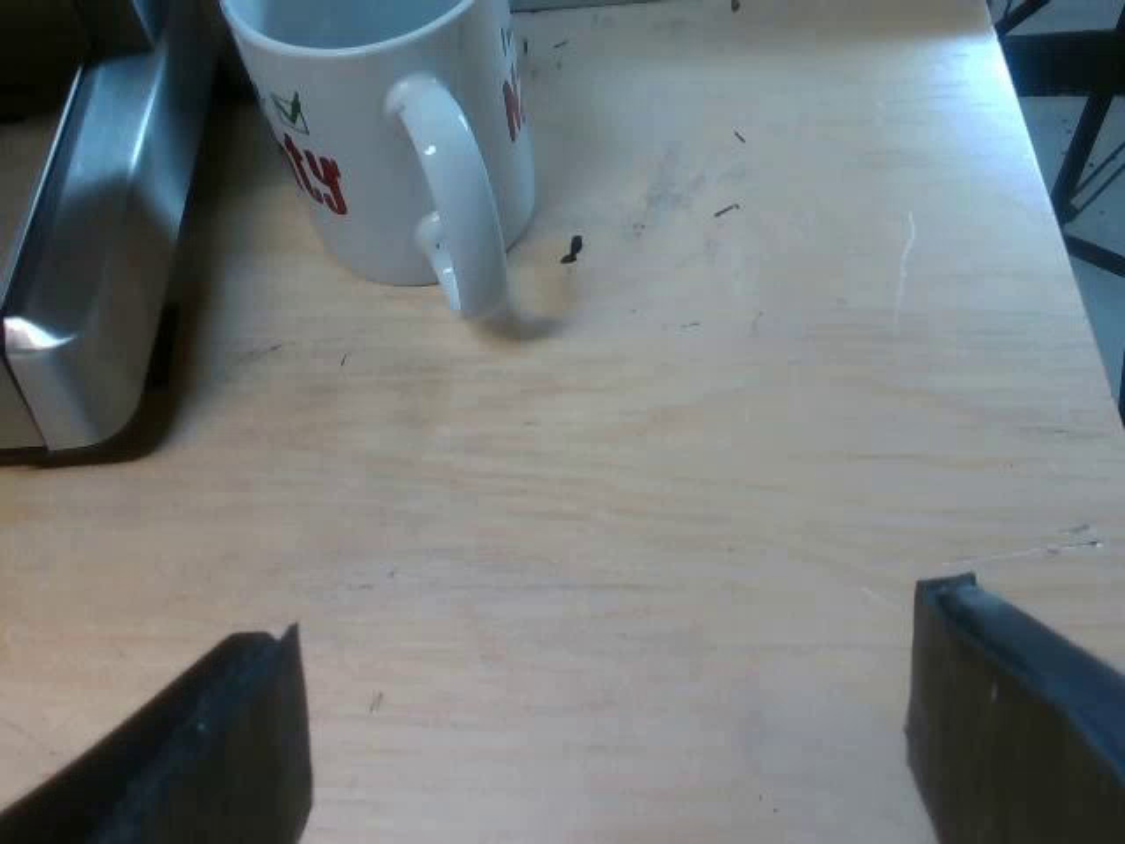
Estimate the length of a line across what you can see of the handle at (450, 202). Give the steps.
True size ≈ 7.0 cm
Edges: (422, 77), (477, 319)
Size in the image = √((477 − 422)² + (319 − 77)²) = 248 px
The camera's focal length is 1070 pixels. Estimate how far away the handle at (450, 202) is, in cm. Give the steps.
Distance = focal length × true size ÷ size in the image = 1070 × 7.0 ÷ 248 = 30.2 cm
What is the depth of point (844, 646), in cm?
28.7
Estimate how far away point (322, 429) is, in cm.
34.0
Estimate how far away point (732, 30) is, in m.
0.432
